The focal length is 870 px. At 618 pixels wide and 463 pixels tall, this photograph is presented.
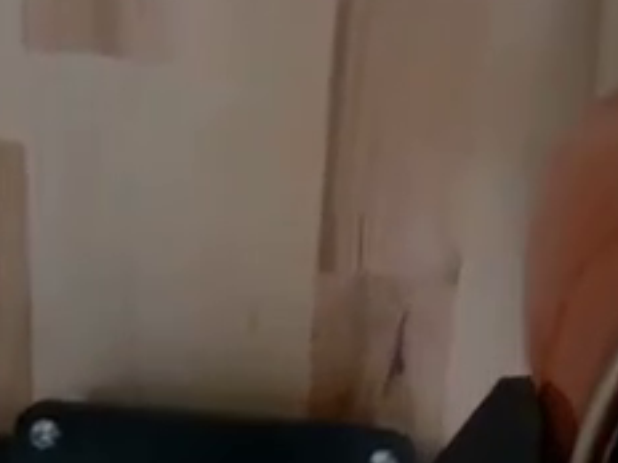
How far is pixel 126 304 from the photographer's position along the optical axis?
0.304m

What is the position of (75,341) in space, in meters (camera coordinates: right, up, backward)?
(-0.076, -0.037, -0.309)

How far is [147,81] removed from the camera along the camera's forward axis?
0.938 ft

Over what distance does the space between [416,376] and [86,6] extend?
15.6 centimetres

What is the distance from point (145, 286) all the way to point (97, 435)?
50mm

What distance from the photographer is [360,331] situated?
295mm

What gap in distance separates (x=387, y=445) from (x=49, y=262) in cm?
12.5

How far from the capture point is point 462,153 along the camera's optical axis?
0.276 metres

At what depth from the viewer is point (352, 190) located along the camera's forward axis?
11.19 inches

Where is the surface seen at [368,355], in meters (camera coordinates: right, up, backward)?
(0.021, -0.042, -0.297)

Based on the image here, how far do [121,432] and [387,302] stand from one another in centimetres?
9.4

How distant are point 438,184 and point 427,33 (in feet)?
0.157

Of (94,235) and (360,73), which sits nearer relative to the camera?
(360,73)

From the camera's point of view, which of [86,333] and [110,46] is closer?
[110,46]

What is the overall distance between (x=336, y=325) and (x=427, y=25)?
0.103 m

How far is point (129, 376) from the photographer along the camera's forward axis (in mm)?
310

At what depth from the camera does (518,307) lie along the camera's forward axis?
285mm

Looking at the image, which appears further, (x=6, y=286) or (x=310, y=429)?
(x=6, y=286)

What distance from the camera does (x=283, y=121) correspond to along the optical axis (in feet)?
0.927

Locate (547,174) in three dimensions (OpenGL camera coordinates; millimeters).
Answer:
(77, 19, -273)

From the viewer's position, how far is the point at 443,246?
0.933ft
